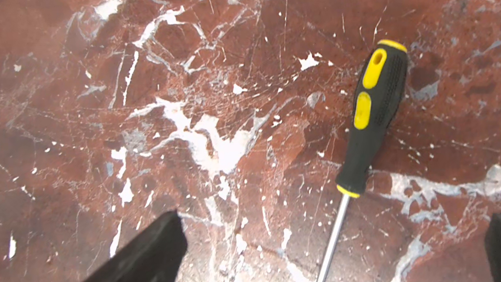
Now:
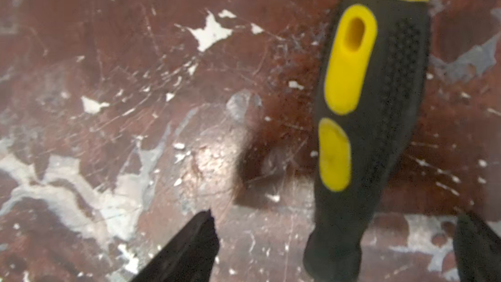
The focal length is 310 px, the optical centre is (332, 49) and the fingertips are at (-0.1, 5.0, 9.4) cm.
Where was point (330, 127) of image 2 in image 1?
[363, 95]
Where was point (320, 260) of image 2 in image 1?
[346, 172]
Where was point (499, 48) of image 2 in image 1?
[439, 87]
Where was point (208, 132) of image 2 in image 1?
[294, 111]
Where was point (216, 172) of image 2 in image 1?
[292, 135]
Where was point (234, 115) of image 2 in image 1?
[310, 104]
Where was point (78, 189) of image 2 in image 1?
[210, 136]
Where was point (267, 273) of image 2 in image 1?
[306, 206]
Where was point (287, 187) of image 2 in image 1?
[329, 148]
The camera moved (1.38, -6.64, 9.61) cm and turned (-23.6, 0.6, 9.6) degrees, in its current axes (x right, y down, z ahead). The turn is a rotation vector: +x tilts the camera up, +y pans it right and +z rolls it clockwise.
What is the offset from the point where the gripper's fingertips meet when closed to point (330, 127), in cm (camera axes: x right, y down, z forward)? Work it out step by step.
Match in image 1: (363, 95)
Lens distortion: small
Corrected for the turn = (363, 95) rotated by (23.6, -0.6, -9.6) degrees = (357, -40)
Disparity in y = -40 - 127 = -167 px
Pixels from centre = -40 - 49 = -89 px
Depth = (focal length * move down - pixels from centre * move ahead) / disparity = (310 * (-6.64) - (-89) * 9.61) / (-167) = (-2058.4 - (-855.29)) / (-167) = -1203.11 / (-167) = 7.2 cm
Right of the camera = (x - centre x) * depth / focal length = (330 - 332) * 7.2 / 310 = 0.0 cm
Down from the camera = (y - centre y) * depth / focal length = (127 - 49) * 7.2 / 310 = 1.8 cm
Offset = (right, down, depth) - fingertips = (0.0, 1.8, 7.2) - (-0.1, 5.0, 9.4) = (0.1, -3.2, -2.2) cm
Would closing now pinch that exact spot? no
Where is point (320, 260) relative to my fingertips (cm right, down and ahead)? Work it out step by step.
Match in image 1: (346, 172)
Lens distortion: small
Corrected for the turn = (346, 172) rotated by (23.6, -0.6, -9.6) degrees = (350, 35)
Disparity in y = 35 - 260 = -225 px
Pixels from centre = 35 - 49 = -14 px
Depth = (focal length * move down - pixels from centre * move ahead) / disparity = (310 * (-6.64) - (-14) * 9.61) / (-225) = (-2058.4 - (-134.54)) / (-225) = -1923.86 / (-225) = 8.6 cm
Right of the camera ~ -0.3 cm
Down from the camera ~ 5.4 cm
Offset = (right, down, depth) - fingertips = (-0.3, 5.4, 8.6) - (-0.1, 5.0, 9.4) = (-0.2, 0.4, -0.8) cm
Would closing now pinch that exact spot? yes
